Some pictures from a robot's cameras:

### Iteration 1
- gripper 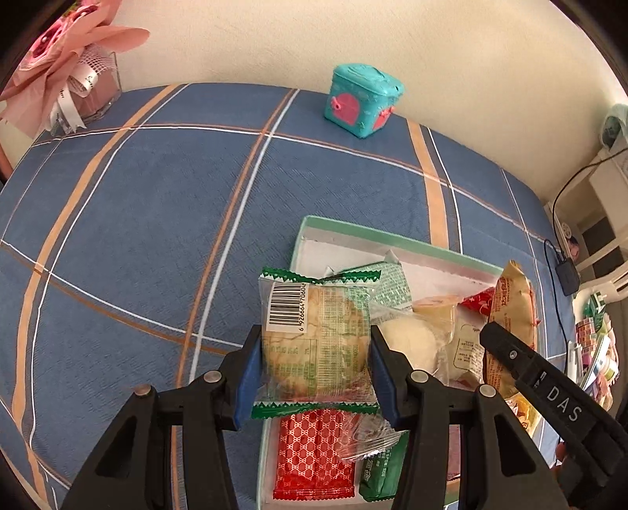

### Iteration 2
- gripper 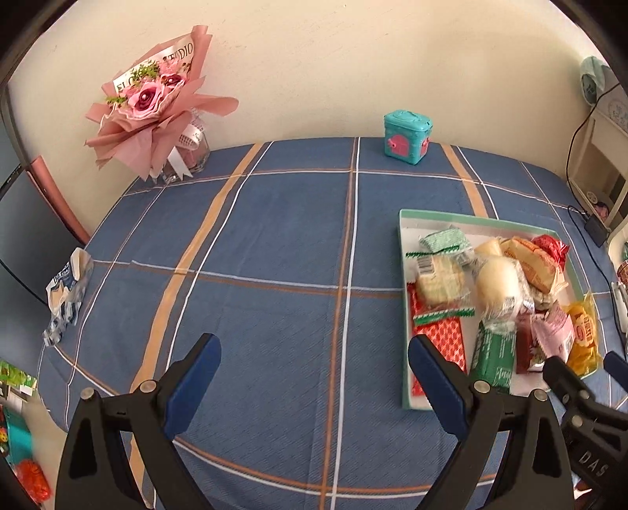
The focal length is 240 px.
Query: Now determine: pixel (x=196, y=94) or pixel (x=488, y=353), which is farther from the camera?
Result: Pixel (x=196, y=94).
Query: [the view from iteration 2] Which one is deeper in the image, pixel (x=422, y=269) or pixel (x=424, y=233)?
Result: Pixel (x=424, y=233).
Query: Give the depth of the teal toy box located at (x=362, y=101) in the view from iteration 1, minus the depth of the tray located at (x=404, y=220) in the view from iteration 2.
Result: -61 millimeters.
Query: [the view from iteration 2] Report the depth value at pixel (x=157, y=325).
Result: About 262 millimeters.
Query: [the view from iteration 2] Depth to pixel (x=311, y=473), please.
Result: About 157 millimeters.
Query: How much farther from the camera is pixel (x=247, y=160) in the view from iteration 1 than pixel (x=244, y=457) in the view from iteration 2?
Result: 57 millimeters.
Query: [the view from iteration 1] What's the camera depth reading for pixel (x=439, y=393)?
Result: About 64 millimeters.
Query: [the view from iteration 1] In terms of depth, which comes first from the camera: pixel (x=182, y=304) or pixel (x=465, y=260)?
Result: Pixel (x=182, y=304).
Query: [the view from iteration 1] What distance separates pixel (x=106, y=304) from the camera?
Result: About 148 millimeters.
